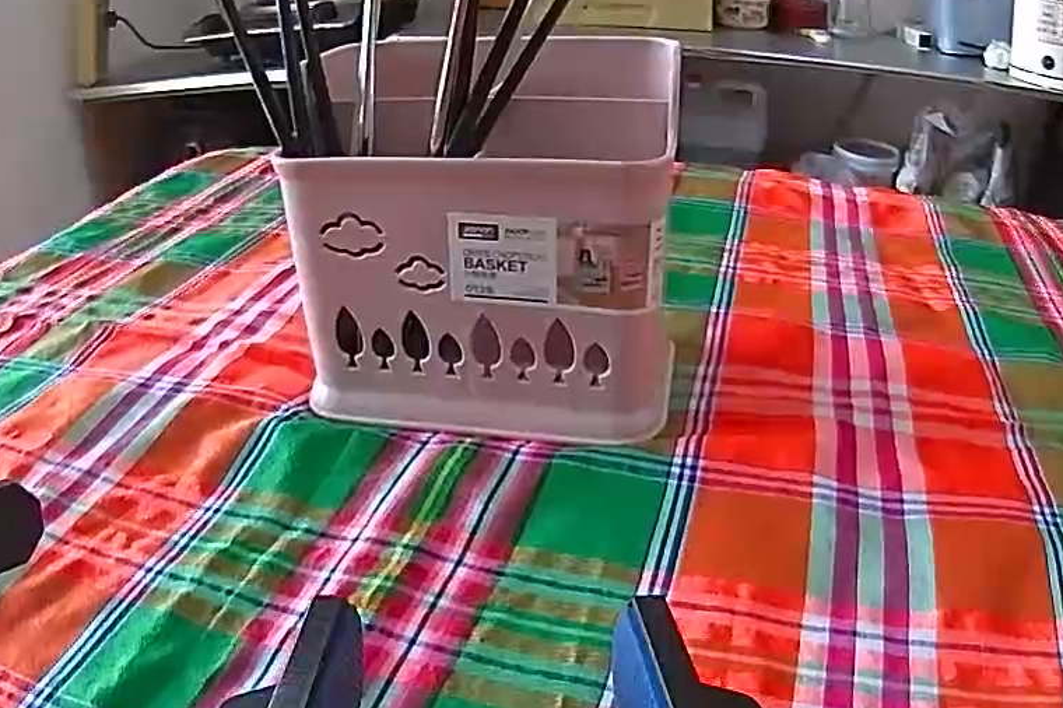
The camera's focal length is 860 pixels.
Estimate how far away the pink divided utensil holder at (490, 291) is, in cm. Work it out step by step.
Real span ≈ 14.0 cm
Edge pixels: (289, 229), (664, 241)
Span in the image = √((664 - 289)² + (241 - 229)²) = 375 px
Depth = focal length × real span / span in the image = 860 × 14.0 / 375 = 32.1 cm
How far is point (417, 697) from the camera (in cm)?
22.8
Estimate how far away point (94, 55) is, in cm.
139.8
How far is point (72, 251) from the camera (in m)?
0.55
